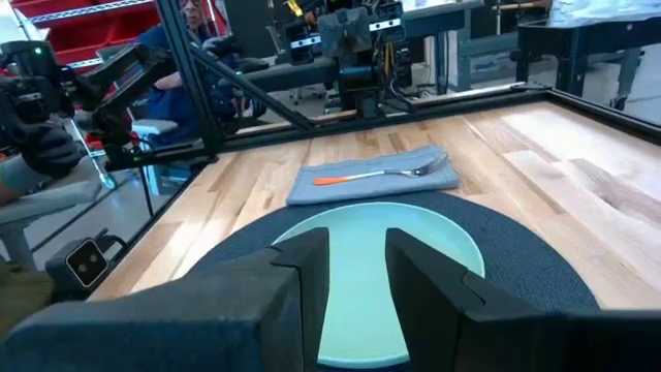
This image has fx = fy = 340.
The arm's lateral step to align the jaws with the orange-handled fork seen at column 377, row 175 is 6.2 cm right.
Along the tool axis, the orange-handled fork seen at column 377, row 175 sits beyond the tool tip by 38.5 cm.
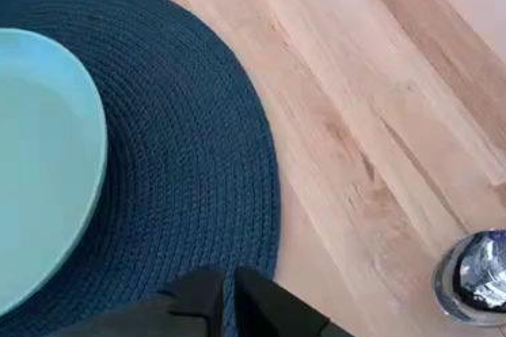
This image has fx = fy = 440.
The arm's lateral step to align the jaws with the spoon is 12.5 cm right.
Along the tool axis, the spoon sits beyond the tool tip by 7.2 cm.
